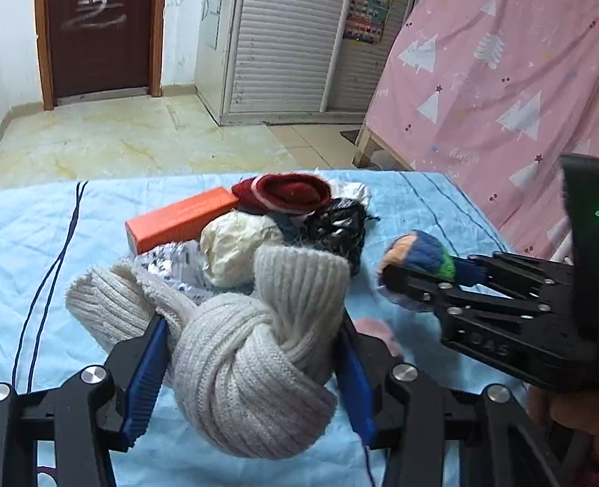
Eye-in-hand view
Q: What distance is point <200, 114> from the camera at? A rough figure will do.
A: Estimated at 81 in.
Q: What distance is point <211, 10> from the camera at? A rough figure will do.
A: Estimated at 66 in.
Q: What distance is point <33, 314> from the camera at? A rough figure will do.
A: Estimated at 7 in.
